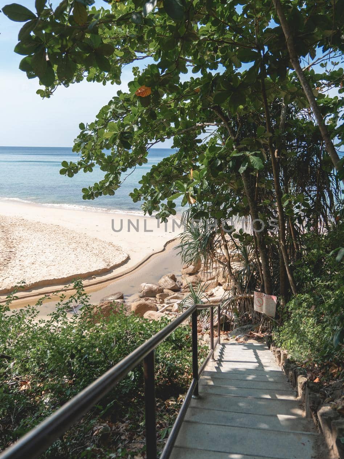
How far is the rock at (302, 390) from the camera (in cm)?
262.1
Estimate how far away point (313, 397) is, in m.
2.225
